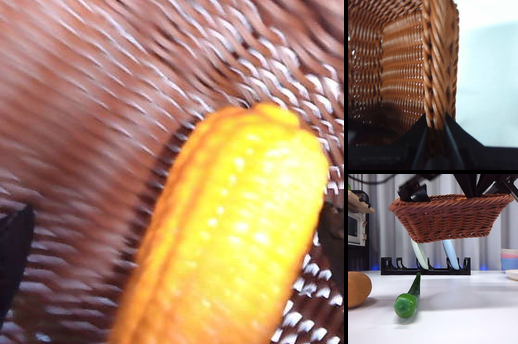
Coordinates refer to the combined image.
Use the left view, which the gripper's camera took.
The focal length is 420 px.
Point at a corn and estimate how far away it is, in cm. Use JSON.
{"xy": [231, 230], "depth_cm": 8.7}
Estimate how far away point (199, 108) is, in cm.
12.2
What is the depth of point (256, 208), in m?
0.089
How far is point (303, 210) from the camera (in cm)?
9.1
